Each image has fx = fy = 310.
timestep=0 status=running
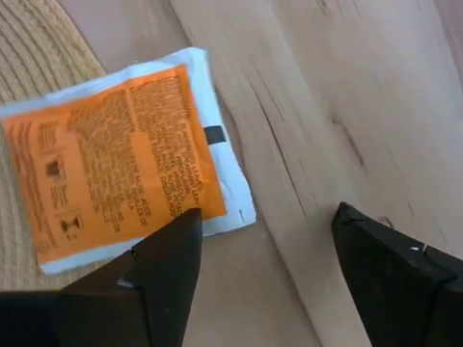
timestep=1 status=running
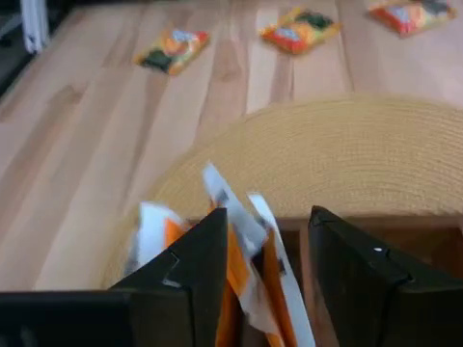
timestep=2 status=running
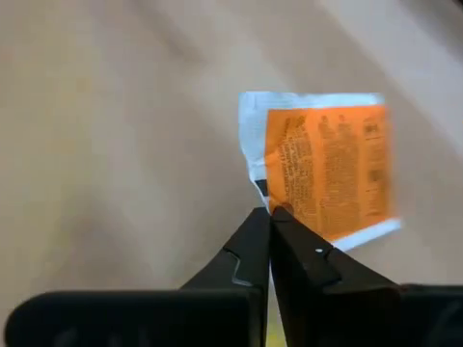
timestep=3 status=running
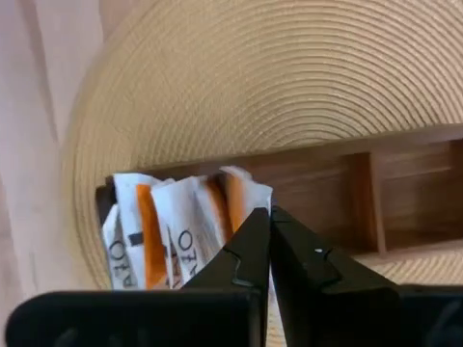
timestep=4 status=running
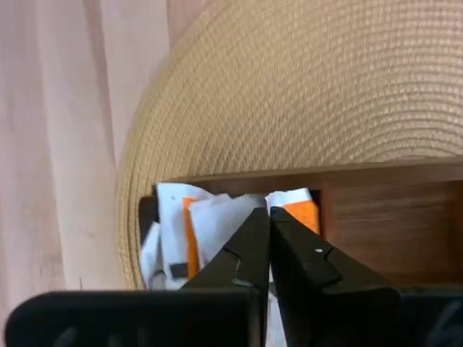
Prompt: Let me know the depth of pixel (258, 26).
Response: Approx. 19.0 cm.

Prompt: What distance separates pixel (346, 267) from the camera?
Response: Approx. 6.4 cm.

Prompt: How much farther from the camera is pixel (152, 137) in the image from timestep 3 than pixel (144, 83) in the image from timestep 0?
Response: 11.8 cm.

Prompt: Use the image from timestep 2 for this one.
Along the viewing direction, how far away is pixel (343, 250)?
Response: Approx. 14.2 cm.

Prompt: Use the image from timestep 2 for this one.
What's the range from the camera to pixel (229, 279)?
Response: Approx. 6.1 cm.

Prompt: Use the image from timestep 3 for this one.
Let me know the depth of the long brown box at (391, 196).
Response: Approx. 22.8 cm.

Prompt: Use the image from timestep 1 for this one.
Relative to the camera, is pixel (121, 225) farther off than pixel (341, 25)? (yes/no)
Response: No.

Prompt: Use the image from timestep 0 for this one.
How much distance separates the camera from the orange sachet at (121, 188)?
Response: Approx. 11.4 cm.

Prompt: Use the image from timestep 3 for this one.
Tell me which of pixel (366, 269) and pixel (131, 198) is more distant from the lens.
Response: Pixel (131, 198).

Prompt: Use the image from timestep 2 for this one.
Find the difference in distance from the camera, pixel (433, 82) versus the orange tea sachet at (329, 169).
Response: Approx. 2.5 cm.

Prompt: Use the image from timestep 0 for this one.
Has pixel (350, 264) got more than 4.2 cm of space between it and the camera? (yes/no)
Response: Yes.

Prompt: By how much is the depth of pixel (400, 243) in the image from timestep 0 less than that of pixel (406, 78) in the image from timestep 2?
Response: 8.7 cm.

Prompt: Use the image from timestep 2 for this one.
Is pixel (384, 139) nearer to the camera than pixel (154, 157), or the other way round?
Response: Pixel (384, 139).

